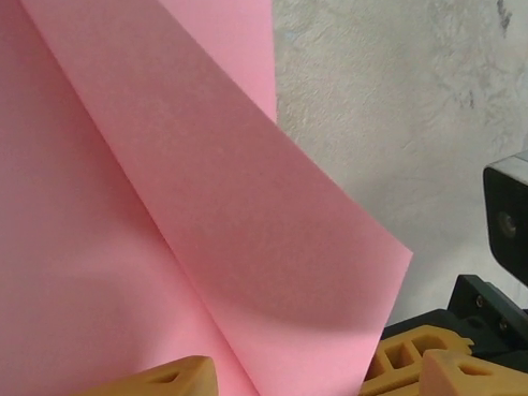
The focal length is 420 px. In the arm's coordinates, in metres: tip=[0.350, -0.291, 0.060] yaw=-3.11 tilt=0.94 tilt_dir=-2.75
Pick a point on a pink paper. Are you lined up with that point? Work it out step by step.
Pink paper: pixel (292, 330)
Spot straight below the gripper: (250, 343)
Error right in the image ≈ 0.005 m
Error up in the image ≈ 0.005 m
Image right, in the arm's axes = (cos(yaw), sin(yaw)) = (cos(-3.11), sin(-3.11)) = (-1.000, -0.032)
Image up, in the arm's axes = (-sin(yaw), cos(yaw)) = (0.032, -1.000)
Move = error right × image right + error up × image up = 0.005 × (-1.000, -0.032) + 0.005 × (0.032, -1.000) = (-0.005, -0.005) m
New position = tip + move = (0.350, -0.291) + (-0.005, -0.005) = (0.345, -0.296) m
Length of the move = √((-0.005)² + (-0.005)²) = 0.007 m
Lined up (within 0.02 m)? 0.007 < 0.02, so yes
